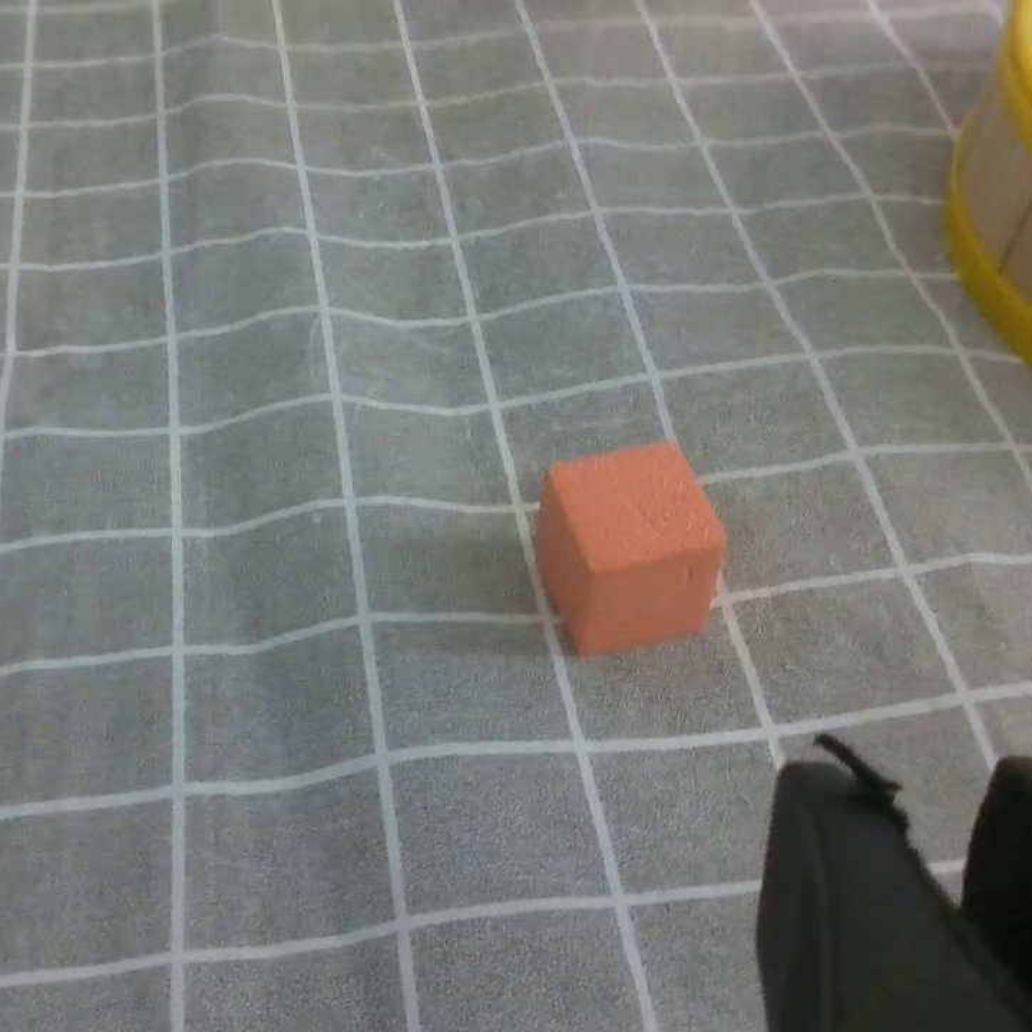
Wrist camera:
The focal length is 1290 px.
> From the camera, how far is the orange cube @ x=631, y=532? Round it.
12 in
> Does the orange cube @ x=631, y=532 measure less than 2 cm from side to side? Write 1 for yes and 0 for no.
0
